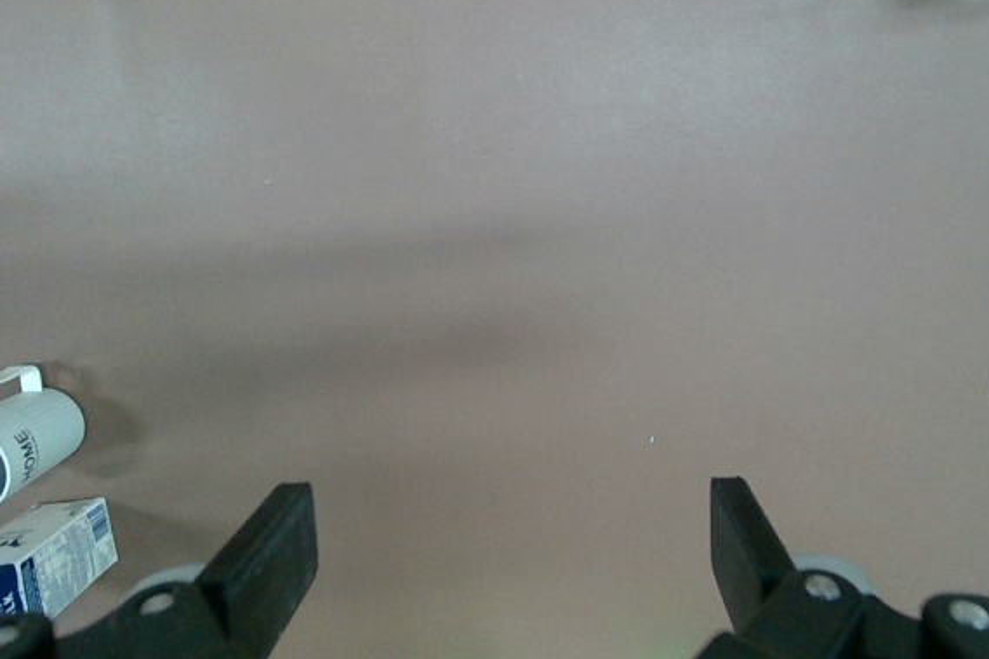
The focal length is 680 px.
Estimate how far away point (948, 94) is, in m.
0.596
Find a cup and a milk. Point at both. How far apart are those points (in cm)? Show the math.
Cup: at (35, 437), depth: about 59.7 cm
Milk: at (54, 557), depth: about 60.0 cm
Gap in the image plane: about 11.0 cm
Depth gap = 60.0 - 59.7 = 0.3 cm
Distance = sqrt(gap in the image plane^2 + depth gap^2) = sqrt(11.0^2 + 0.3^2) = 11.0 cm
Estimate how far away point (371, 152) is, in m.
0.614
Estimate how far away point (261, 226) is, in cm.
62.7
